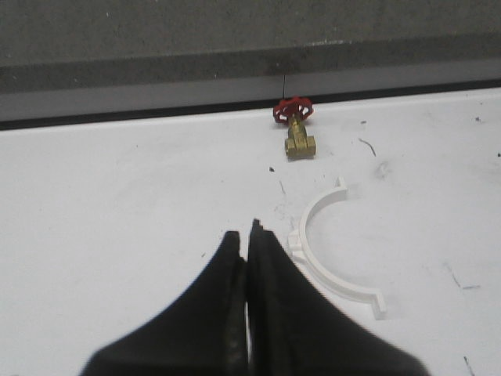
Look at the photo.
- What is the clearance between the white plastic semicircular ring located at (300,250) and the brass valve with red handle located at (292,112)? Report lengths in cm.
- 4.9 cm
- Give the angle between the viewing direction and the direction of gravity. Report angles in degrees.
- 38°
